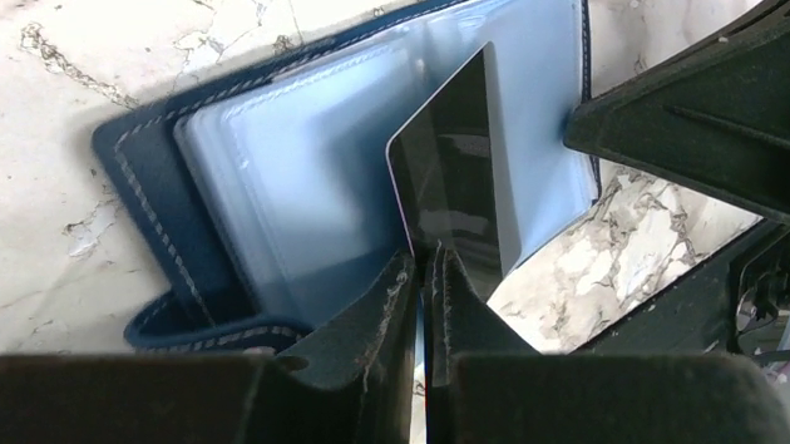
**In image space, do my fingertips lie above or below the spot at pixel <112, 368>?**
above

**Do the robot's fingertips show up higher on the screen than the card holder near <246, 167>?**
no

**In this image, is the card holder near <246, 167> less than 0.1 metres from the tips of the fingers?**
yes

